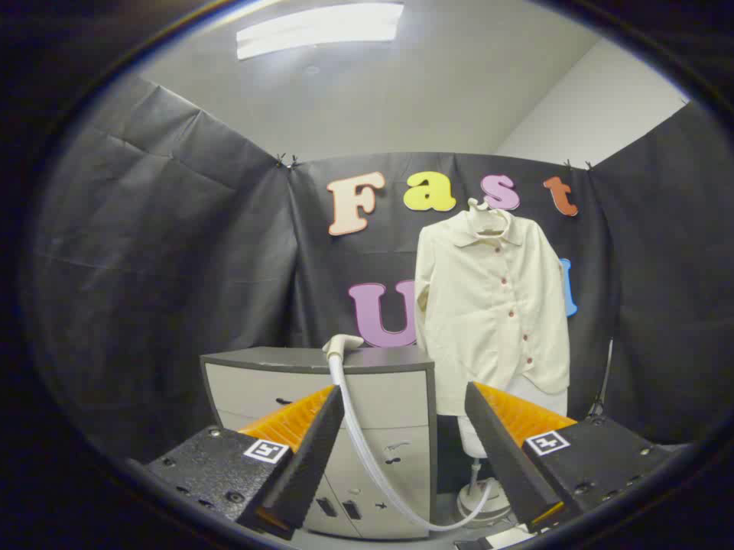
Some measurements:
Please compare the point at (x=278, y=319) and the point at (x=479, y=362) and say which is nearer to the camera.

the point at (x=479, y=362)

depth of the point at (x=430, y=213)
(in cm)

105.0 cm

Say which is more distant from the camera: the point at (x=287, y=253) or the point at (x=217, y=245).

the point at (x=287, y=253)

